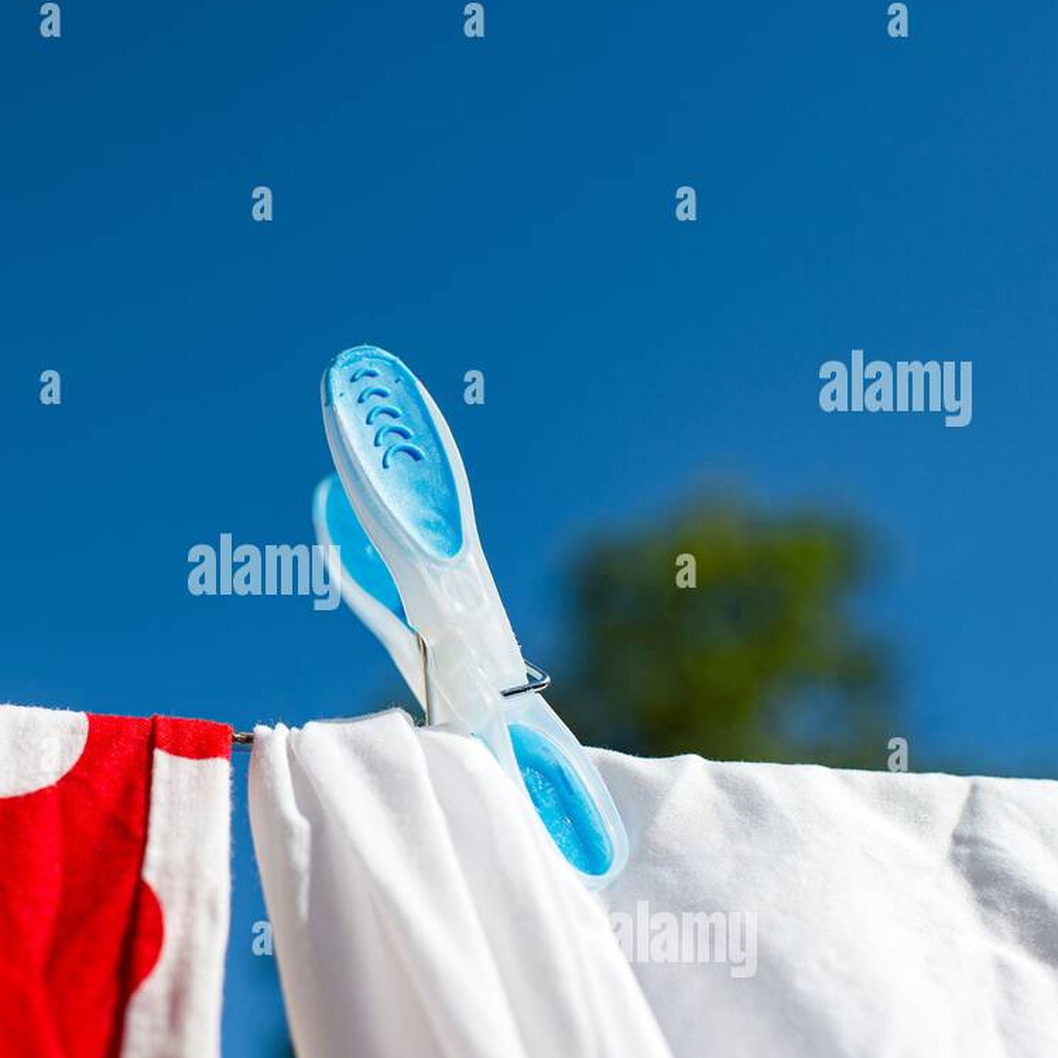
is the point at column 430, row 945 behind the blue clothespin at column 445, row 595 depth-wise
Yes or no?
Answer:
no
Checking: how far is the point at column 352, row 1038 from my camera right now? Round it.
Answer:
23 cm
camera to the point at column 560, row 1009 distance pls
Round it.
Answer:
22 cm
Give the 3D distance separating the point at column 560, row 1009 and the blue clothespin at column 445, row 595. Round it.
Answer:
6 cm
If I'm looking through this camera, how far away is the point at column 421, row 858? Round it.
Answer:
24 cm
